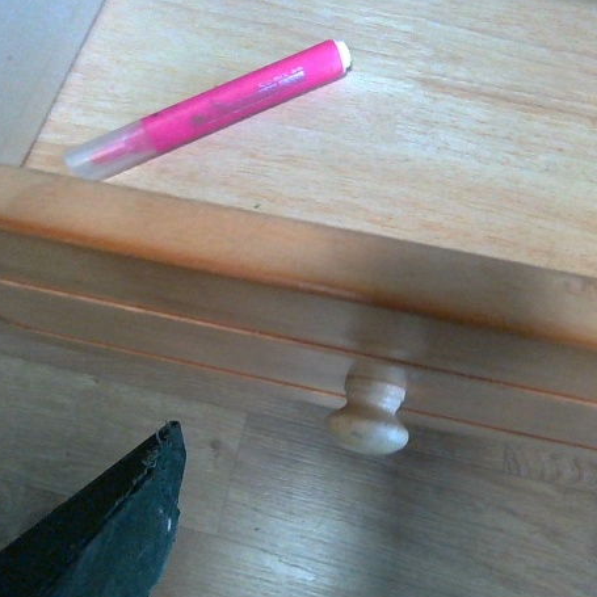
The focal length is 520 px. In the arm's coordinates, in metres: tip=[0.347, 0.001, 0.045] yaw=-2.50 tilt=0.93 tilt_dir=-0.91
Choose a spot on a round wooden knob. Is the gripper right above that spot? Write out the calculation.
Round wooden knob: pixel (369, 411)
Where the gripper would land: (361, 519)
Offset right in the image ≈ -0.001 m
Offset up in the image ≈ 0.015 m
Image right, in the arm's axes = (cos(yaw), sin(yaw)) = (cos(-2.50), sin(-2.50)) = (-0.801, -0.598)
Image up, in the arm's axes = (-sin(yaw), cos(yaw)) = (0.598, -0.801)
Move = offset right × image right + offset up × image up = -0.001 × (-0.801, -0.598) + 0.015 × (0.598, -0.801) = (0.010, -0.011) m
Target = tip + move = (0.347, 0.001) + (0.010, -0.011) = (0.357, -0.010) m
Distance to move = √(0.010² + (-0.011)²) = 0.015 m
Lined up (within 0.02 m)? 0.015 < 0.02, so yes
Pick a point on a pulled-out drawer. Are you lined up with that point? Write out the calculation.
Pulled-out drawer: pixel (476, 298)
Where the gripper would land: (361, 519)
Offset right in the image ≈ 0.014 m
Offset up in the image ≈ 0.019 m
Image right, in the arm's axes = (cos(yaw), sin(yaw)) = (cos(-2.50), sin(-2.50)) = (-0.801, -0.598)
Image up, in the arm's axes = (-sin(yaw), cos(yaw)) = (0.598, -0.801)
Move = offset right × image right + offset up × image up = 0.014 × (-0.801, -0.598) + 0.019 × (0.598, -0.801) = (0.000, -0.024) m
Target = tip + move = (0.347, 0.001) + (0.000, -0.024) = (0.347, -0.023) m
Distance to move = √(0.000² + (-0.024)²) = 0.024 m
Lined up (within 0.02 m)? 0.024 ≥ 0.02, so no
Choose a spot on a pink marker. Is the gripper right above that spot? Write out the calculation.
Pink marker: pixel (207, 108)
Where the gripper would land: (361, 519)
Offset right in the image ≈ -0.068 m
Offset up in the image ≈ 0.149 m
Image right, in the arm's axes = (cos(yaw), sin(yaw)) = (cos(-2.50), sin(-2.50)) = (-0.801, -0.598)
Image up, in the arm's axes = (-sin(yaw), cos(yaw)) = (0.598, -0.801)
Move = offset right × image right + offset up × image up = -0.068 × (-0.801, -0.598) + 0.149 × (0.598, -0.801) = (0.144, -0.079) m
Target = tip + move = (0.347, 0.001) + (0.144, -0.079) = (0.491, -0.078) m
Distance to move = √(0.144² + (-0.079)²) = 0.164 m
Lined up (within 0.02 m)? 0.164 ≥ 0.02, so no
